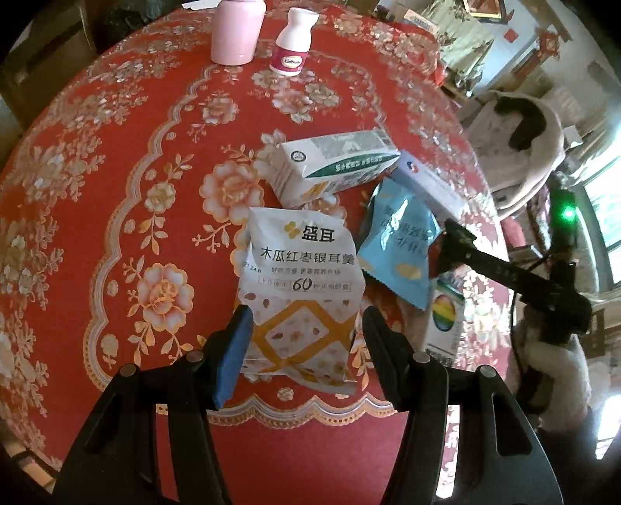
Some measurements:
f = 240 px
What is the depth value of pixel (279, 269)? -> 0.164 metres
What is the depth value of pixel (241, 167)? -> 0.203 metres
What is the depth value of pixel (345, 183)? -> 0.202 metres
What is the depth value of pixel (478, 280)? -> 0.257 metres
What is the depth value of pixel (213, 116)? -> 0.214 metres
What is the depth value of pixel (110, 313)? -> 0.129 metres
